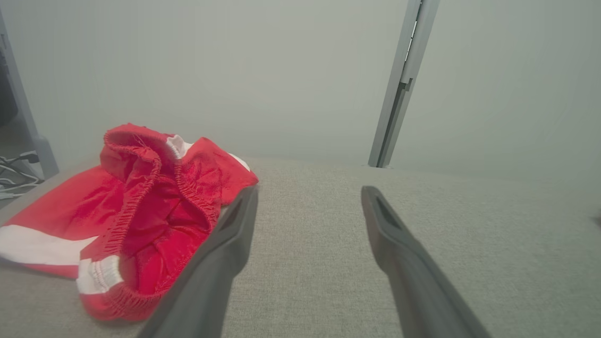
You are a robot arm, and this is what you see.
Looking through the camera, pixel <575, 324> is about 214 millimetres away.
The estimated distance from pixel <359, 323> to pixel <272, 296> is 72 millimetres.
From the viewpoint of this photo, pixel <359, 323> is 208 millimetres away.
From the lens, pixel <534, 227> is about 338 millimetres away.
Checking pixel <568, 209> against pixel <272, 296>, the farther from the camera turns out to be pixel <568, 209>.
